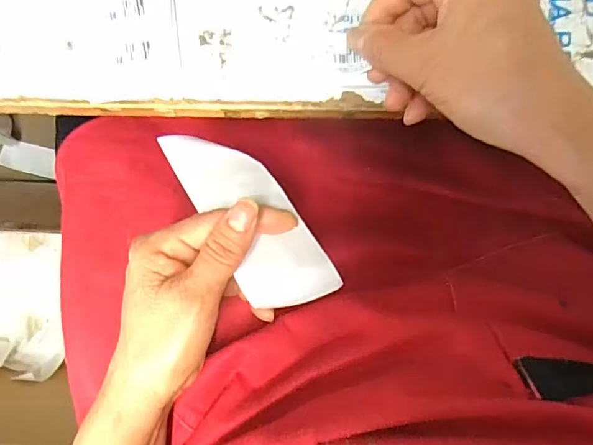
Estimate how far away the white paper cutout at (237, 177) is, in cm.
29.9
